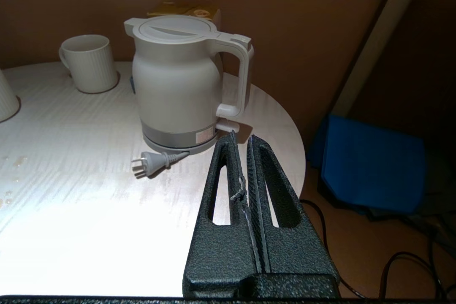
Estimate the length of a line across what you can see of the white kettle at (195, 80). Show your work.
Real size ~ 16.9 cm
Opposite edges: (135, 90), (249, 72)
Apparent size = sqrt((249 - 135)**2 + (90 - 72)**2) = 115 px
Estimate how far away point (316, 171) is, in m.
0.84
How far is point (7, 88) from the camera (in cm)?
50.7
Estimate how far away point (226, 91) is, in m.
0.60
